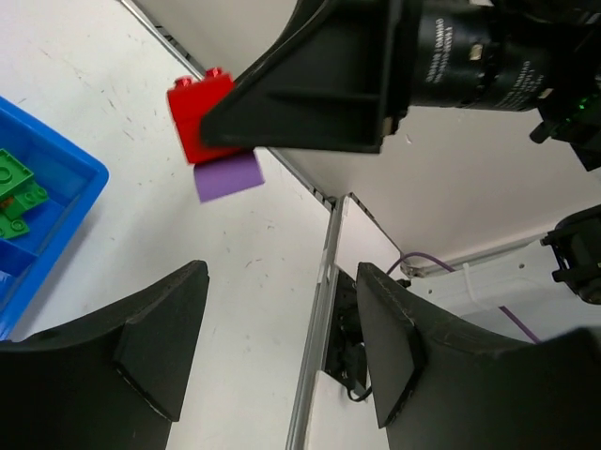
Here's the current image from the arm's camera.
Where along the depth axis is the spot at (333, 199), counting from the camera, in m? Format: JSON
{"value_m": 0.831}

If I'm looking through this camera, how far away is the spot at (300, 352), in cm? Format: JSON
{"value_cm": 54.5}

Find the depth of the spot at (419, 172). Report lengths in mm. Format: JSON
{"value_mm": 748}

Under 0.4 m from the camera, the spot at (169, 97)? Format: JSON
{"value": true}

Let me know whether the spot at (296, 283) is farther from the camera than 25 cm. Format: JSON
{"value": true}

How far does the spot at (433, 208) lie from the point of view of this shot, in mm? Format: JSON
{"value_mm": 809}

